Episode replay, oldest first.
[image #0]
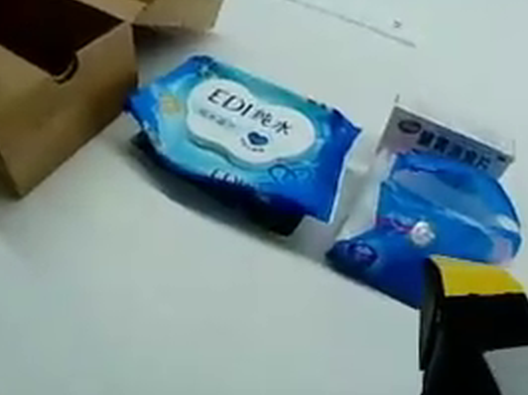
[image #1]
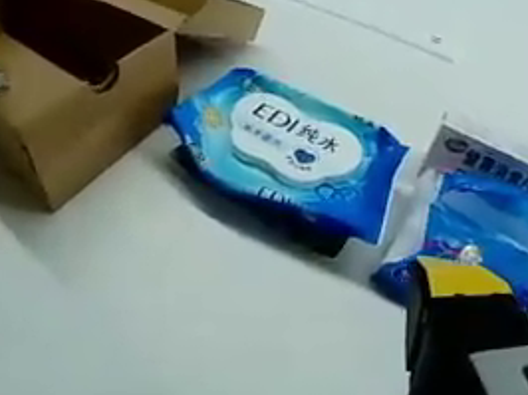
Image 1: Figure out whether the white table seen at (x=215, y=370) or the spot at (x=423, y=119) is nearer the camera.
white table seen at (x=215, y=370)

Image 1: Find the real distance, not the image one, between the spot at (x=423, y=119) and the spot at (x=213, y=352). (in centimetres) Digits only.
30.1

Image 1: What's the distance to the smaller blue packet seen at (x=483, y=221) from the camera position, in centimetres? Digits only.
26.2

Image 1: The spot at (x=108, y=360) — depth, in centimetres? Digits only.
24.0

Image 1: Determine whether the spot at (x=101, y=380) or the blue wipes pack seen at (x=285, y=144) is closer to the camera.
spot at (x=101, y=380)

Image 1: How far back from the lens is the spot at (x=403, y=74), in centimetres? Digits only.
45.3

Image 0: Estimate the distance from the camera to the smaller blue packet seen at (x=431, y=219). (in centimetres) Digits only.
27.1

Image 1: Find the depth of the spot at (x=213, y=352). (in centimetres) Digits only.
25.4

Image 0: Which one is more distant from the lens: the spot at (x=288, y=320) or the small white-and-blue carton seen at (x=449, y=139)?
small white-and-blue carton seen at (x=449, y=139)

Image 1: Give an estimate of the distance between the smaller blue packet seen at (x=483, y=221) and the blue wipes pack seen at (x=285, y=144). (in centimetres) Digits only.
15.9

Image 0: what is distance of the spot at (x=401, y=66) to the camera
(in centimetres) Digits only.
46.3

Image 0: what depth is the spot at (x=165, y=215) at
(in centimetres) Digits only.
31.4

